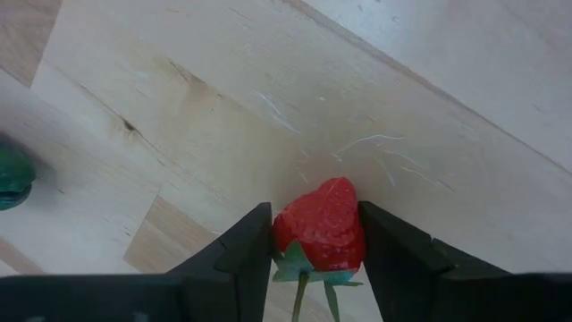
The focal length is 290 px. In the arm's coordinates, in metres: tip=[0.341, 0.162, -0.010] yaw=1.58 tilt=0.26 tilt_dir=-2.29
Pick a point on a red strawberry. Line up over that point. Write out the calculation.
Red strawberry: pixel (319, 224)
Going straight down, the gripper lands at: (315, 211)
Error right in the picture ≈ 0.003 m
Error up in the picture ≈ 0.003 m
Picture right, in the arm's axes = (cos(yaw), sin(yaw)) = (cos(1.58), sin(1.58)) = (-0.009, 1.000)
Picture up, in the arm's axes = (-sin(yaw), cos(yaw)) = (-1.000, -0.009)
Move = error right × picture right + error up × picture up = 0.003 × (-0.009, 1.000) + 0.003 × (-1.000, -0.009) = (-0.003, 0.003) m
Goal = tip + move = (0.341, 0.162) + (-0.003, 0.003) = (0.338, 0.165) m
Distance to move = √((-0.003)² + 0.003²) = 0.004 m
Lined up before moving (within 0.02 m)? 0.004 < 0.02, so yes
